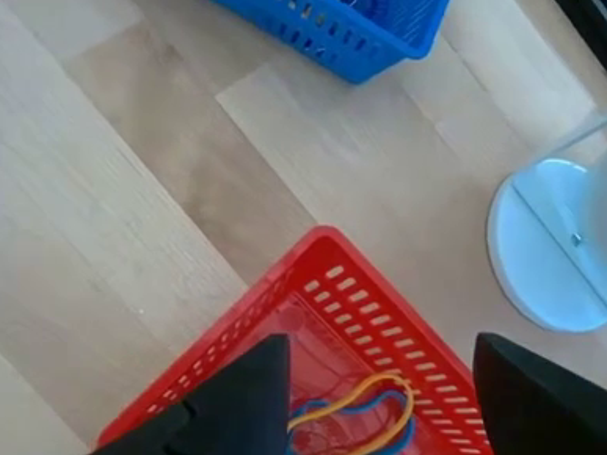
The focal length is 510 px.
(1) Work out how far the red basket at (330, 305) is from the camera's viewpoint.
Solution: Roughly 23.2 cm.
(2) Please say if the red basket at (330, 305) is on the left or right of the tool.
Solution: Left.
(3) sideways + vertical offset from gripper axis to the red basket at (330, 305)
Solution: Left by 1.6 cm and down by 4.0 cm.
